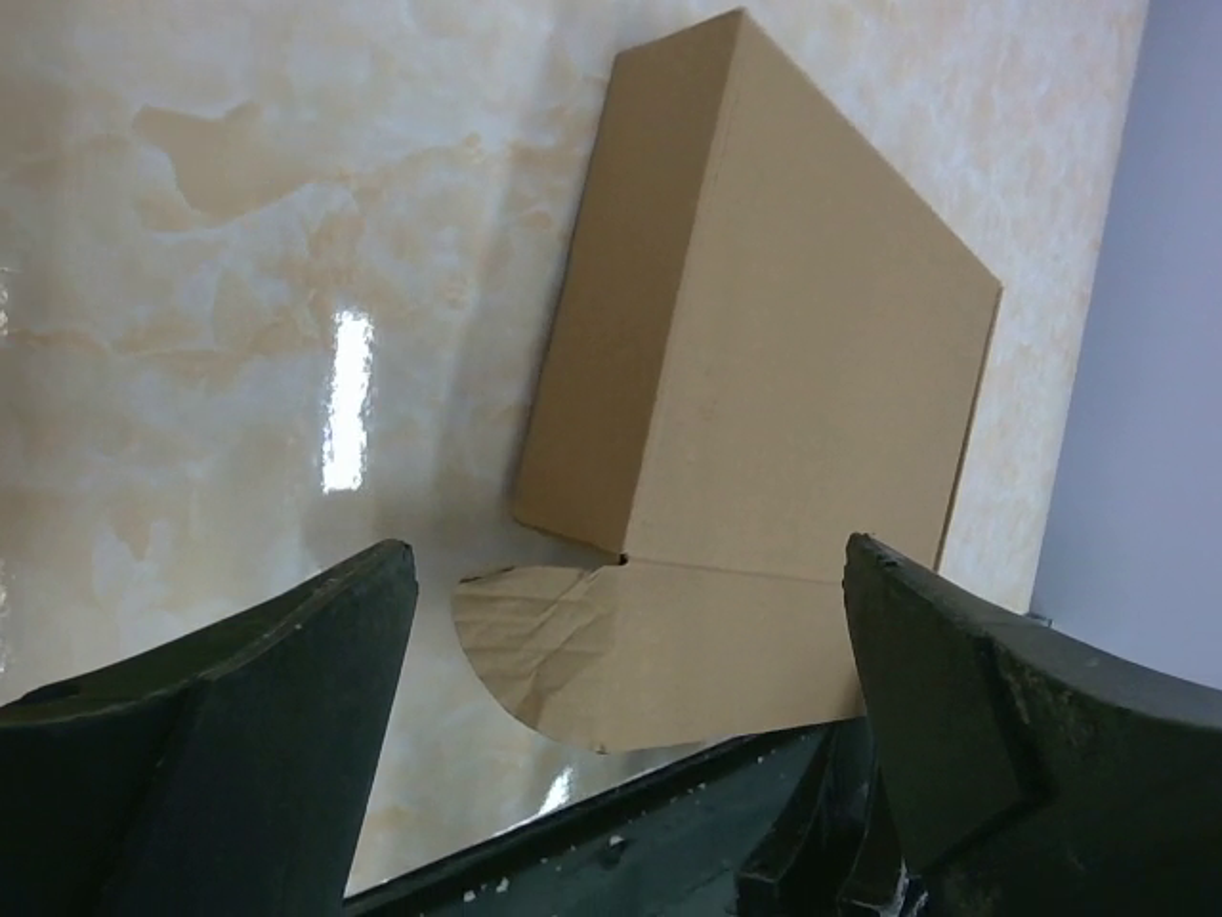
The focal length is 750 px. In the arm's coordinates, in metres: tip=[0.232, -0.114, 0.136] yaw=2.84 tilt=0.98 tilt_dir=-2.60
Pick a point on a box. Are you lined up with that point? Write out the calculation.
Box: at (766, 358)
Where the gripper would land if lowered straight down: (352, 464)
Gap right in the image ≈ 0.130 m
Gap up in the image ≈ 0.030 m
Image right, in the arm's axes = (cos(yaw), sin(yaw)) = (cos(2.84), sin(2.84)) = (-0.955, 0.297)
Image up, in the arm's axes = (-sin(yaw), cos(yaw)) = (-0.297, -0.955)
Move = gap right · image right + gap up · image up = 0.130 · (-0.955, 0.297) + 0.030 · (-0.297, -0.955) = (-0.133, 0.010) m
New position = tip + move = (0.232, -0.114) + (-0.133, 0.010) = (0.099, -0.104) m
Length of the move = √((-0.133)² + 0.010²) = 0.133 m
Lined up (within 0.02 m)? 0.133 ≥ 0.02, so no
